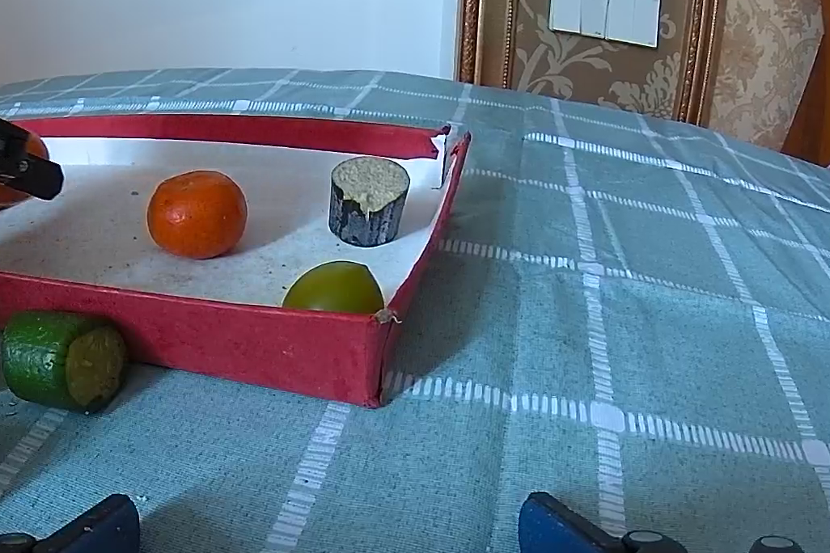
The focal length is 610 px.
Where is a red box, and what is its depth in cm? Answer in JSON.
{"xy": [311, 352], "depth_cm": 18.4}
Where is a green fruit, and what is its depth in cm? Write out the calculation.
Pixel: (346, 287)
Edges: (295, 282), (380, 289)
Size in pixels = sqrt((380 - 295)^2 + (289 - 282)^2) = 85 px
Real size ≈ 2.8 cm
Distance = focal length * real size / size in pixels = 610 * 2.8 / 85 = 20.1 cm
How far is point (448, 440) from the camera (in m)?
0.184
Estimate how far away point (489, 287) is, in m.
0.255
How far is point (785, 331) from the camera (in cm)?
23.3
